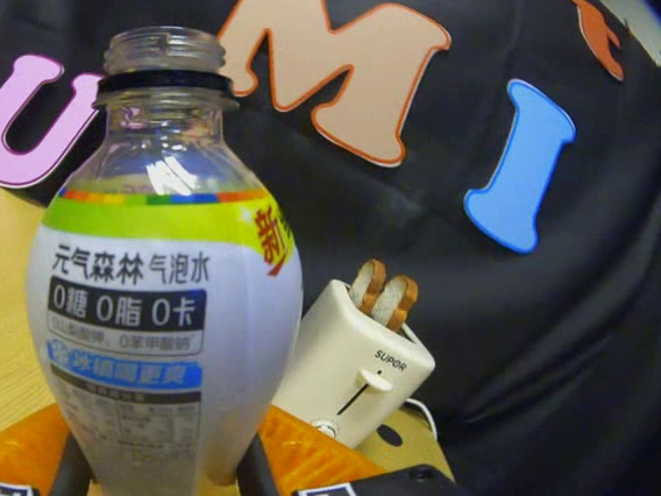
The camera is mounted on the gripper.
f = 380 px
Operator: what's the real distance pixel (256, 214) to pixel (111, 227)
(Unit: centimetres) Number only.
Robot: 2.9
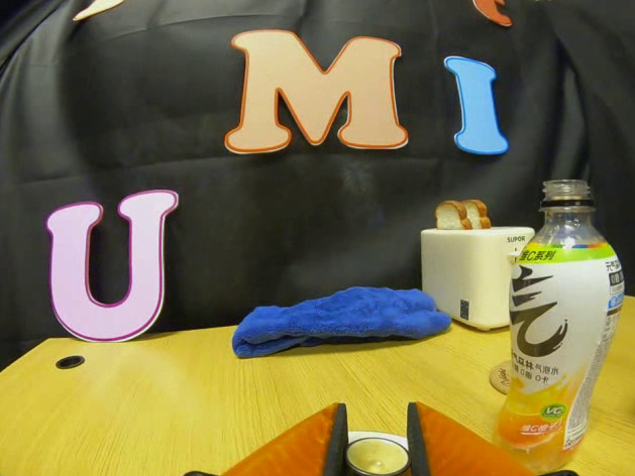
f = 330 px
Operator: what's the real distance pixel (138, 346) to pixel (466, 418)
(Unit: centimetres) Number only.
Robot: 54.2
